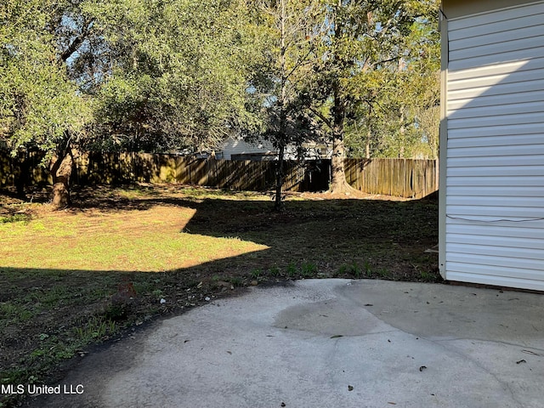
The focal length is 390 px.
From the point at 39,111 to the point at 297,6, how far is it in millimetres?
6918

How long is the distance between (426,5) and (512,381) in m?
13.0

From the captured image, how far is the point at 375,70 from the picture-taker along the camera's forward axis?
13.2 metres

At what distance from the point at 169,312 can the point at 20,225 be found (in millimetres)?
6923

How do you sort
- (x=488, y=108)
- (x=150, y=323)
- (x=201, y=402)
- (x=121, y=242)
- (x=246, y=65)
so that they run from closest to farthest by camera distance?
1. (x=201, y=402)
2. (x=150, y=323)
3. (x=488, y=108)
4. (x=121, y=242)
5. (x=246, y=65)

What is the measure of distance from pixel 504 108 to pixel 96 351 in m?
4.28

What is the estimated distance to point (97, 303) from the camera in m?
3.79

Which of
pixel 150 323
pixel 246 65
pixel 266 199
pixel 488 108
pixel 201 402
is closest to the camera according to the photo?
pixel 201 402

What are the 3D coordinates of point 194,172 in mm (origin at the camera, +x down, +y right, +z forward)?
(-1664, -4170, 20750)

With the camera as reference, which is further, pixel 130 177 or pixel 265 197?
pixel 130 177

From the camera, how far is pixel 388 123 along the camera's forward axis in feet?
74.8

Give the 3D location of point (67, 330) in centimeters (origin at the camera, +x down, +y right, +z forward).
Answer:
(103, -167, 316)

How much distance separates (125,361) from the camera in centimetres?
262

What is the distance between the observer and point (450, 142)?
4.22m

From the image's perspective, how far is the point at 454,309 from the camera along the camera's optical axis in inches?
136

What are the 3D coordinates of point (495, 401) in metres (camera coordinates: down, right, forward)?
(1.06, 1.20, 2.08)

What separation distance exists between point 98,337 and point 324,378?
1798mm

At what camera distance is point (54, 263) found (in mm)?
5555

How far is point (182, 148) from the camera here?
12.6 metres

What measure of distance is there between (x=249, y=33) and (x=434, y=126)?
1590 centimetres

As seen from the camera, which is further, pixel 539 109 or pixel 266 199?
pixel 266 199

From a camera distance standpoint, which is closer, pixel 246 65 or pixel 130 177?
pixel 246 65

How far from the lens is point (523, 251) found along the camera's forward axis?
12.8ft
